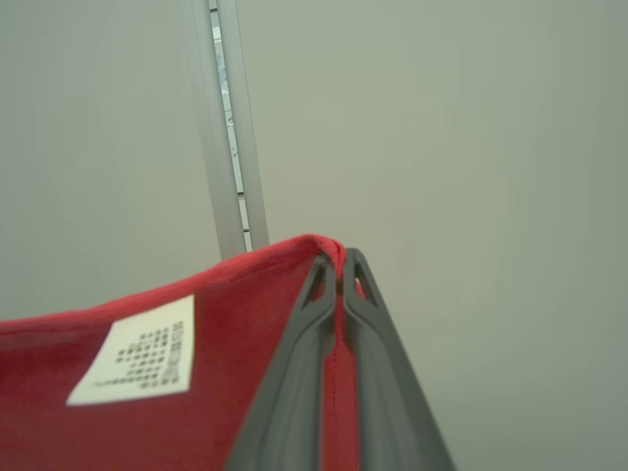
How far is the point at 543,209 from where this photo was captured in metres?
0.419

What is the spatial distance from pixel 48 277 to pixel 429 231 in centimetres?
63.8

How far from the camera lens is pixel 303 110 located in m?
0.467

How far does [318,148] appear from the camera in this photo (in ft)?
1.537

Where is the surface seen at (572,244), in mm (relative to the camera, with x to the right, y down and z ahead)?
(351, 12, 417)

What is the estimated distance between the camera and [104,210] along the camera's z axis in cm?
53.1

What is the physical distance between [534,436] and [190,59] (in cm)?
76.2

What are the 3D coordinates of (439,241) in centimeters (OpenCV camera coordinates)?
(17.9, 0.8, 44.9)

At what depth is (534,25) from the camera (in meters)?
0.399

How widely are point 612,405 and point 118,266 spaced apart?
2.574 feet

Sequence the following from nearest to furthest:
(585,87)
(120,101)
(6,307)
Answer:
(585,87)
(120,101)
(6,307)

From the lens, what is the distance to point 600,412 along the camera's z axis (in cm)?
43.8

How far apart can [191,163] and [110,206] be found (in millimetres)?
159

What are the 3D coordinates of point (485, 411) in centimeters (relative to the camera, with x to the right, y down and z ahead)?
(25.8, 26.3, 46.8)

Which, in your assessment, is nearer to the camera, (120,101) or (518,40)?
(518,40)

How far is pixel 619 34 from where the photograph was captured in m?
0.381

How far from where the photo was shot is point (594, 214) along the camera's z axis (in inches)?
16.06

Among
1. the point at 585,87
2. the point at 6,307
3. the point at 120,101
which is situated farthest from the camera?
the point at 6,307

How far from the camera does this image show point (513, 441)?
0.467 metres

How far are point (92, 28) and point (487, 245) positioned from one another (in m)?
0.673

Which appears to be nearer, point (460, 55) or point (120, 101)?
point (460, 55)

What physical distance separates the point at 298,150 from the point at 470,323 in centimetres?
35.3
